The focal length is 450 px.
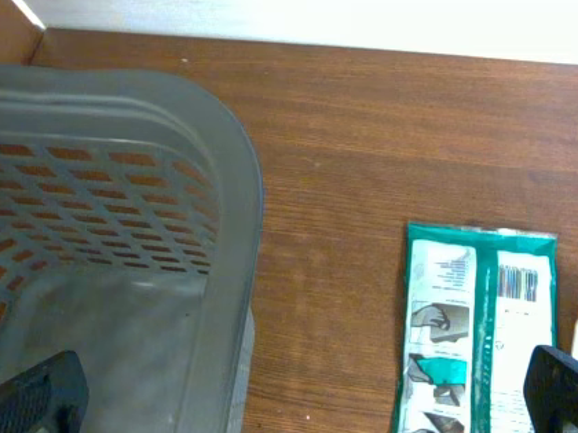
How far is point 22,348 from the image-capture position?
44.9 centimetres

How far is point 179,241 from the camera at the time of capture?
1.190 ft

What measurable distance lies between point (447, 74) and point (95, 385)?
50.9 centimetres

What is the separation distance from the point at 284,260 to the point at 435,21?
1.055 ft

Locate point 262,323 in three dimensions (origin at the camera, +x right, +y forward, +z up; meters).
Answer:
(-0.026, 0.439, -0.105)

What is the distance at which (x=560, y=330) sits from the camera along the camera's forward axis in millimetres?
407

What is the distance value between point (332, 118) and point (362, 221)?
0.13 metres

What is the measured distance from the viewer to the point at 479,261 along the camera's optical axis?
420mm

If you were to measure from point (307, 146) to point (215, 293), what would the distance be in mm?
373

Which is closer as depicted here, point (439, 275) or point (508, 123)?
point (439, 275)

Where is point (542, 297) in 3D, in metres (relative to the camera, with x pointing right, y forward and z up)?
(0.236, 0.402, -0.075)

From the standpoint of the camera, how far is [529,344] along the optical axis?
0.39 meters

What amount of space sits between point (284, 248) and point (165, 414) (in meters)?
0.19

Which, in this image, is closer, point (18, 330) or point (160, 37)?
point (18, 330)

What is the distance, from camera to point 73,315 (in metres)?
0.46

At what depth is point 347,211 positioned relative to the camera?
1.557 feet

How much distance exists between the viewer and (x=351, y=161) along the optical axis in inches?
19.54

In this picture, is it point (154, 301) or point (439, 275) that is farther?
point (154, 301)

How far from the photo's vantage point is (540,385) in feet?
0.29

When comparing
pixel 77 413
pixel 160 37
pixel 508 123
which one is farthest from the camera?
pixel 160 37

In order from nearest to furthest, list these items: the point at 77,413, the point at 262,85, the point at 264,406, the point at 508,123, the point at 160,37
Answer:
the point at 77,413 → the point at 264,406 → the point at 508,123 → the point at 262,85 → the point at 160,37

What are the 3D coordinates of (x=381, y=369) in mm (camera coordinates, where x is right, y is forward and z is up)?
(87, 412, -142)

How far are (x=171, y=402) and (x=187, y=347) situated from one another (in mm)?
51
